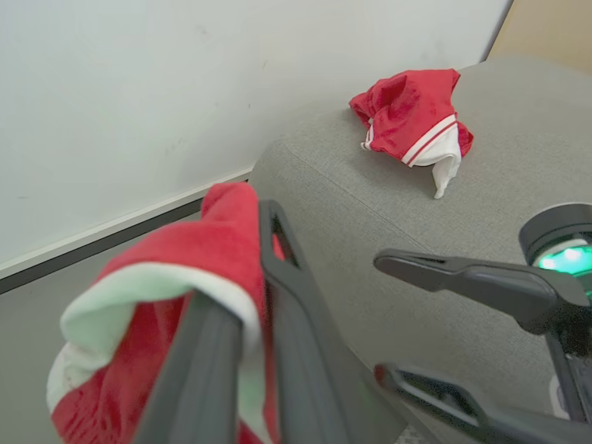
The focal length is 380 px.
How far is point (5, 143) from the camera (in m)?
0.564
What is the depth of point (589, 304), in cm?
15.1
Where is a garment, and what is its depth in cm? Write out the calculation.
Position in the image: (417, 132)
Edges: (362, 147), (464, 125)
Size in the image = sqrt((464 - 362)**2 + (147 - 125)**2) = 104 px
Real size ~ 13.6 cm
Depth = focal length * real size / size in the image = 380 * 13.6 / 104 = 49.7 cm
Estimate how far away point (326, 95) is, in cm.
101.6
